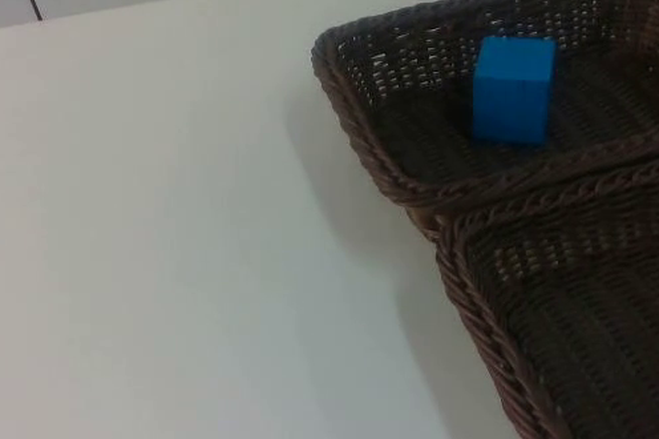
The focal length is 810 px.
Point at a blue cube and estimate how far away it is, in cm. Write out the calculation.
Location: (513, 72)
Opposite edges: (506, 141), (517, 38)
Size in the image = sqrt((517 - 506)^2 + (141 - 38)^2) = 104 px
Actual size: about 6.9 cm
Distance = focal length * actual size / size in the image = 810 * 6.9 / 104 = 53.7 cm
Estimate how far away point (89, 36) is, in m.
0.684
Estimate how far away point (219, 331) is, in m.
0.487
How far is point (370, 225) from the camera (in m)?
0.542
